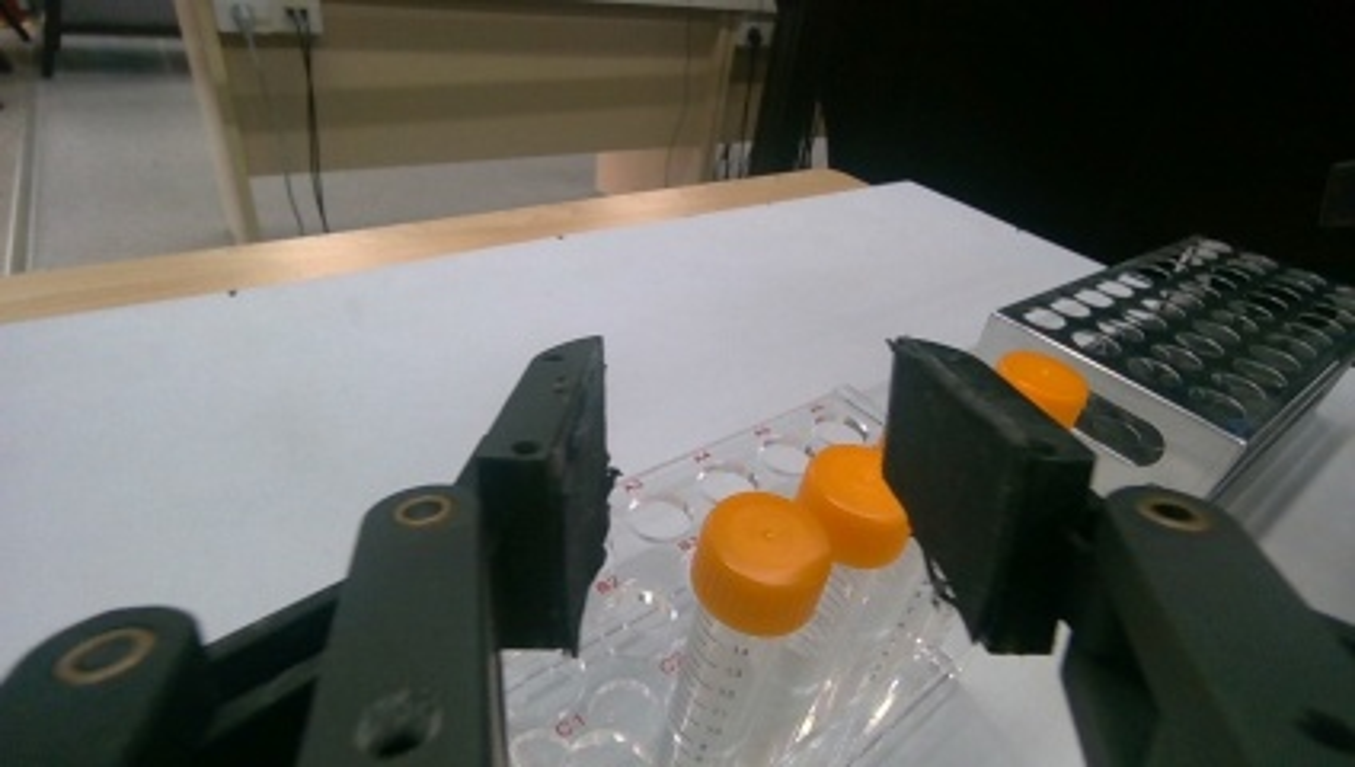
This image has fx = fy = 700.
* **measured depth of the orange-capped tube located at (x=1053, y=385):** 16 centimeters.
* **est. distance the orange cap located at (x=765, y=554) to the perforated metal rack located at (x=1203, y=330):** 31 centimeters.
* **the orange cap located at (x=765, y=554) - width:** 2 centimeters.
